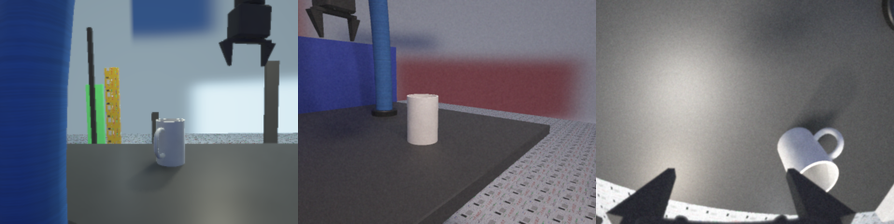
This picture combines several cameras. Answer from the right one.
Operator: Please report the distance between the lens and the spot at pixel (888,69).
[A] 23.1 cm
[B] 32.7 cm
Robot: B
Operator: Checking: how far is the spot at pixel (643,43) from the mug at (810,154)?
[A] 30.1 cm
[B] 65.1 cm
Robot: A
Operator: Find the distance between the mug at (810,154) and the camera.
[A] 27.6 cm
[B] 41.1 cm
Robot: A
Operator: Based on this photo, what's the distance between the spot at pixel (888,69) and the spot at pixel (768,56)?
[A] 16.0 cm
[B] 25.2 cm
[C] 39.8 cm
Robot: B
Operator: Let me know the depth of the spot at pixel (768,56).
[A] 30.3 cm
[B] 17.0 cm
Robot: A
Operator: Is the distance from the camera to the spot at pixel (755,106) smaller than the distance from the camera to the spot at pixel (740,35)?
[A] Yes
[B] No
Robot: B
